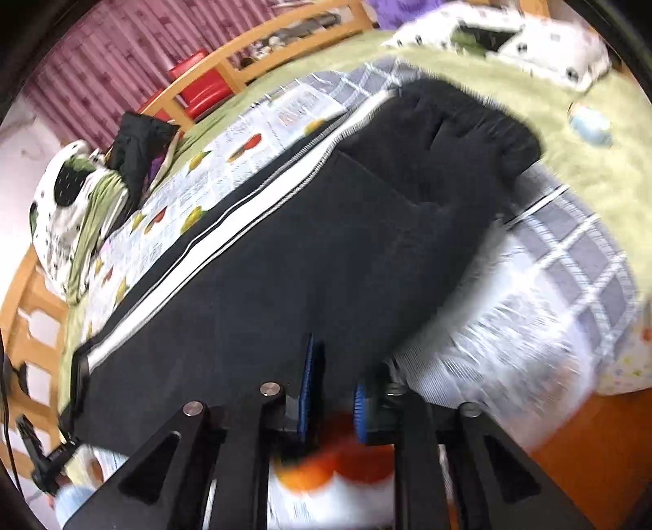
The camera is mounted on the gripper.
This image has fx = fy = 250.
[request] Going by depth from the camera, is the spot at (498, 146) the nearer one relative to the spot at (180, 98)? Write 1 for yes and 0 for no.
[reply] 1
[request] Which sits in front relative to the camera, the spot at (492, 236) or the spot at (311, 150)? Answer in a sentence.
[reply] Of the two, the spot at (492, 236) and the spot at (311, 150), the one nearest the camera is the spot at (492, 236).
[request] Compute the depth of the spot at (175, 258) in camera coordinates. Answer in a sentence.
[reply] The camera is separated from the spot at (175, 258) by 26.9 centimeters.
